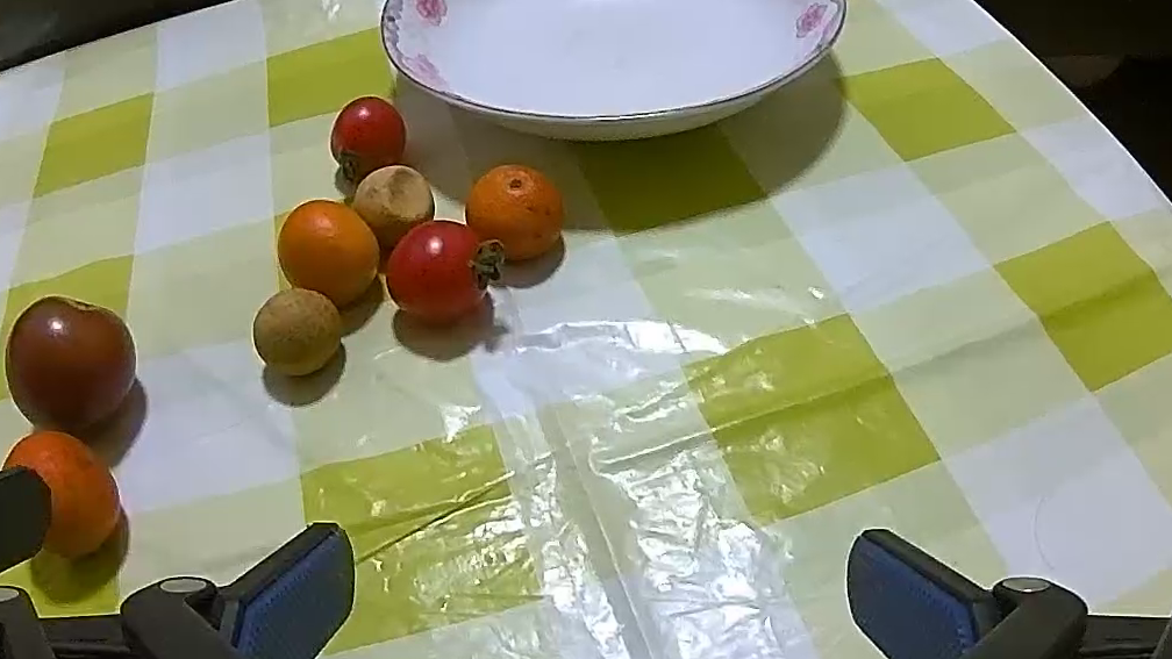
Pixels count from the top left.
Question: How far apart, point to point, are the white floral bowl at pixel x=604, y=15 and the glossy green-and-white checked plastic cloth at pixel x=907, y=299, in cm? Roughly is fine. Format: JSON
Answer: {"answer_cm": 19}

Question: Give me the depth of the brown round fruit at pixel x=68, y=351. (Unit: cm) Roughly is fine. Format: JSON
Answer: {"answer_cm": 21}

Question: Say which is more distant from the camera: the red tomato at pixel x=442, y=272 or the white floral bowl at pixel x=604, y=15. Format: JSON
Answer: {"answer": "white floral bowl"}

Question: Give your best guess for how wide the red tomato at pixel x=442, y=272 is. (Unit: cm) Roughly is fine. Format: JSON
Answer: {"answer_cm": 3}

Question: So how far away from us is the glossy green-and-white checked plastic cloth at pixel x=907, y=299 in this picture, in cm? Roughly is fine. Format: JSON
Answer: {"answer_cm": 26}

